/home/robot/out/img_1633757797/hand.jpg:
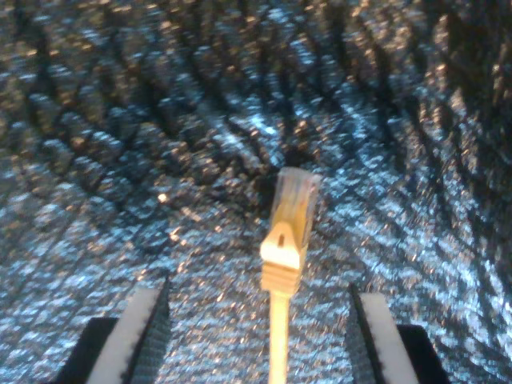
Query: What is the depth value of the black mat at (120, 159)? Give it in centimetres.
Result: 13.8 centimeters
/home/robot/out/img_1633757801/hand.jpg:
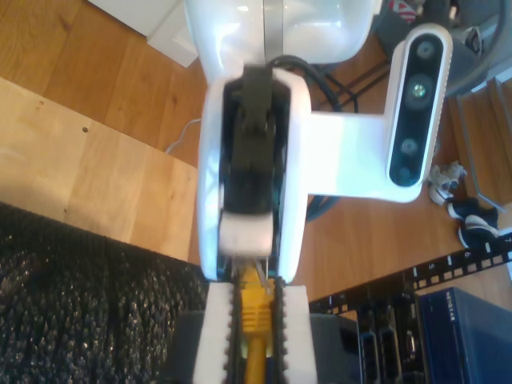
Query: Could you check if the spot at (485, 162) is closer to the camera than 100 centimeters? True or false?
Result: false
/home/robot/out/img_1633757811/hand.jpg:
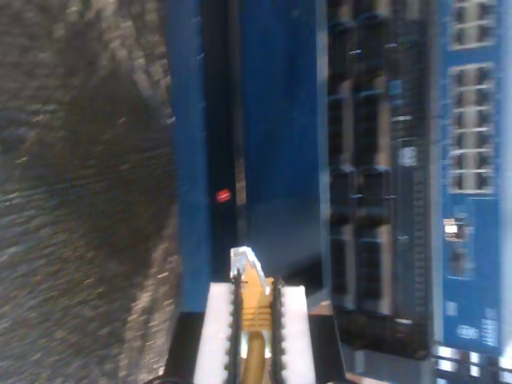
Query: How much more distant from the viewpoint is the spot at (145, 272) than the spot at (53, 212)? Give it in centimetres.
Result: 5.4 centimeters
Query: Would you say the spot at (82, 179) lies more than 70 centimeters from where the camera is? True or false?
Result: false
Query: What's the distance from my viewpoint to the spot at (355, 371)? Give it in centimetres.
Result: 40.1 centimeters
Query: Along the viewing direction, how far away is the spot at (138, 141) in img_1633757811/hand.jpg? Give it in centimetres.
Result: 36.8 centimeters
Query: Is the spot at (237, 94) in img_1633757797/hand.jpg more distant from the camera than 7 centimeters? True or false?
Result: true
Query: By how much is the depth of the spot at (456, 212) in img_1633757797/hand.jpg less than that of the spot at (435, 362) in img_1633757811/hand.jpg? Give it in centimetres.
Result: 21.7 centimeters
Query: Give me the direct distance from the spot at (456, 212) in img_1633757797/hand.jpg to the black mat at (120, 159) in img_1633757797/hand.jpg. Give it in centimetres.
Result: 10.5 centimeters
